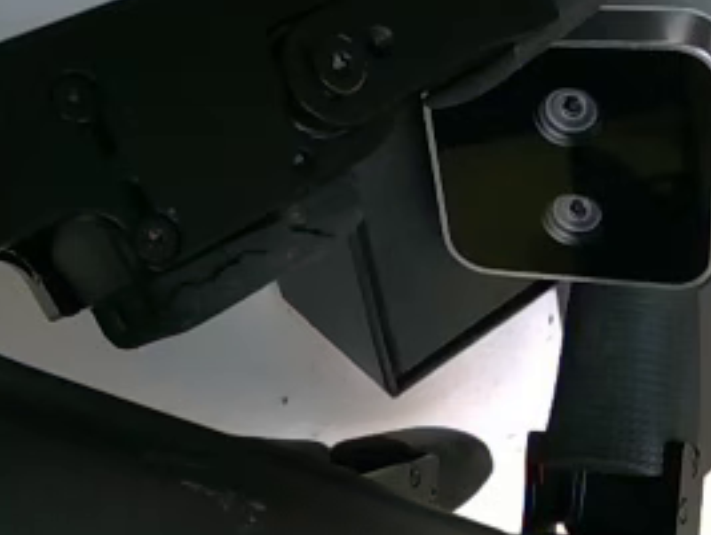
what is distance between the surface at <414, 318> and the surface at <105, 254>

About 9.5 centimetres, straight-line.

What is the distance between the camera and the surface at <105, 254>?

Roughly 8.5 centimetres from the viewpoint.

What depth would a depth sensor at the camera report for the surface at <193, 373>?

The depth is 19.4 centimetres.

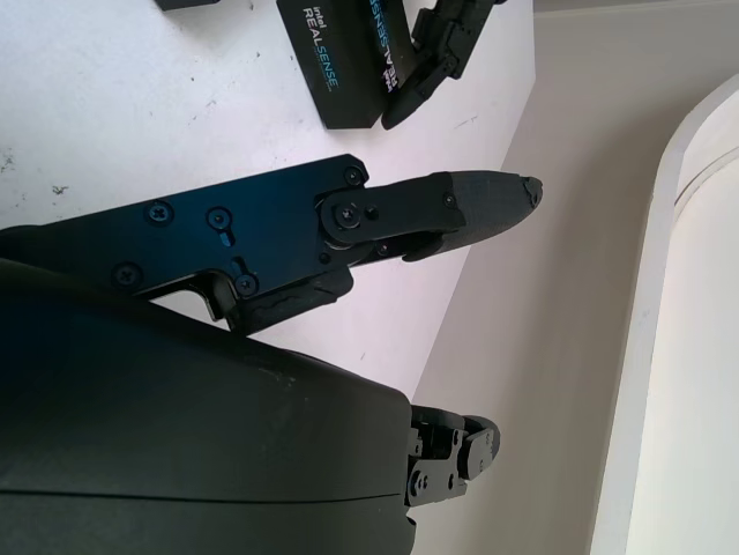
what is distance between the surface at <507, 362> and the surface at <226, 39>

About 56.7 centimetres, straight-line.

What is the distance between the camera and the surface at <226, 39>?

Roughly 26.5 centimetres from the viewpoint.

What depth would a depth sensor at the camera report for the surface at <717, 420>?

The depth is 57.7 centimetres.

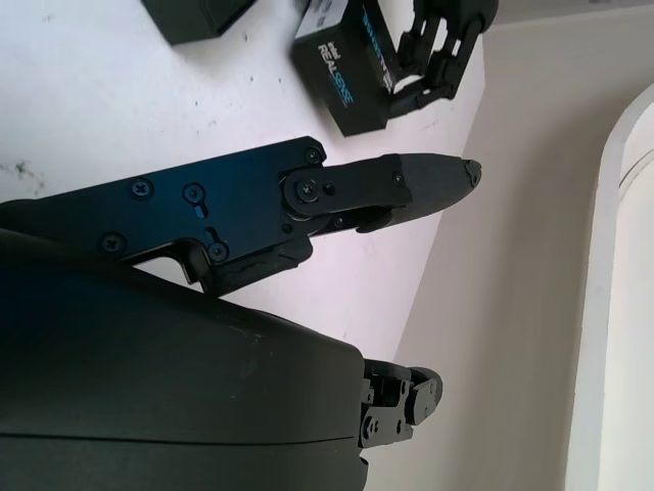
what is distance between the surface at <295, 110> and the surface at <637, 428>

About 61.0 centimetres, straight-line.

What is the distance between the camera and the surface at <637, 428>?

Roughly 54.5 centimetres from the viewpoint.

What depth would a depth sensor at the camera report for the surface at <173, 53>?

The depth is 23.1 centimetres.

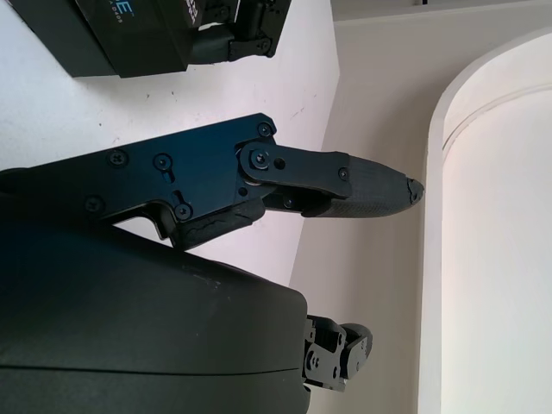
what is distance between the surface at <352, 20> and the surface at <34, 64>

About 109.5 centimetres, straight-line.

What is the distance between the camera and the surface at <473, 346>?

Roughly 59.9 centimetres from the viewpoint.

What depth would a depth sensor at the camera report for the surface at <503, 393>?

The depth is 55.9 centimetres.

